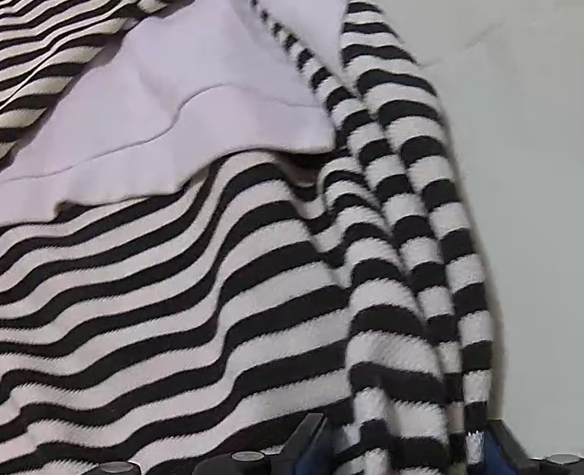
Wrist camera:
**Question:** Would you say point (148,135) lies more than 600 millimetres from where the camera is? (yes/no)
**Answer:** no

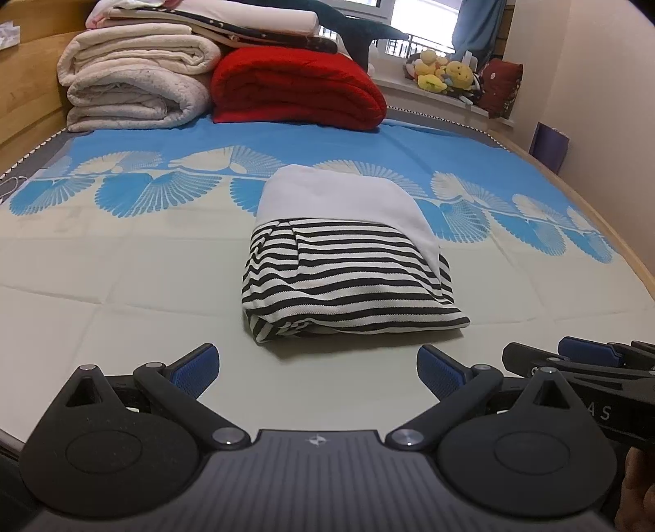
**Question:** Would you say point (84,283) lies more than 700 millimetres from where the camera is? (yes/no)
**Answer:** no

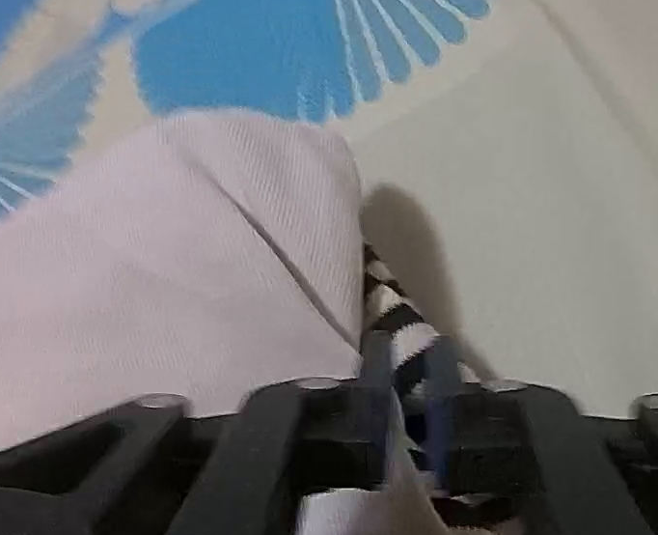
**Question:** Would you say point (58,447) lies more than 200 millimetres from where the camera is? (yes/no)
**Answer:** no

